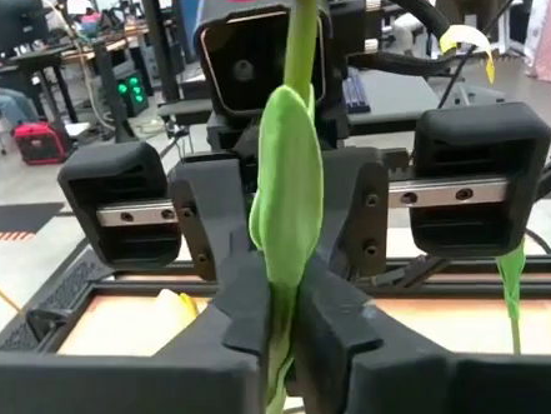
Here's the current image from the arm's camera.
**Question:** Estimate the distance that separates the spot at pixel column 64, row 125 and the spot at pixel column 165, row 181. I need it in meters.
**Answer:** approx. 4.136 meters

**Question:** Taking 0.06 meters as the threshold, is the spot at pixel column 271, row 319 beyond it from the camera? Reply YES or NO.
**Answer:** YES

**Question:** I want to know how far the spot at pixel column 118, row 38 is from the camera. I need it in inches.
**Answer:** approx. 177.2 inches

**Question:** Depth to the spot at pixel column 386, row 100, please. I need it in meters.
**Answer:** approx. 1.168 meters

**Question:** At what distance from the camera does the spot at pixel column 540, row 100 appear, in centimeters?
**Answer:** approx. 349.6 centimeters

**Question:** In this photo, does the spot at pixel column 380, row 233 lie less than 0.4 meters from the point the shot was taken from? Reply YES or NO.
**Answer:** YES

